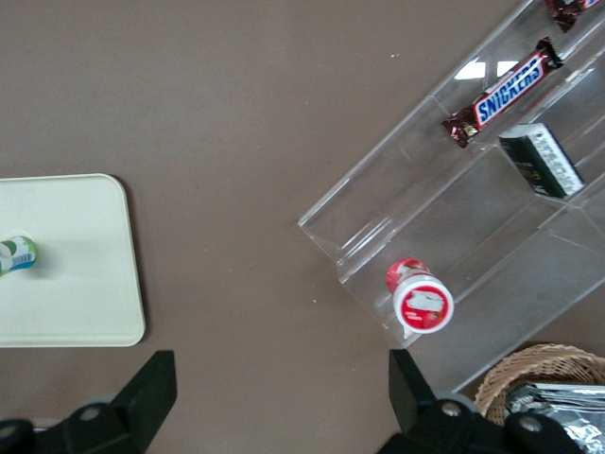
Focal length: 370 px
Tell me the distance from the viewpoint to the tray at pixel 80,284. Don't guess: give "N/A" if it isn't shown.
555 mm
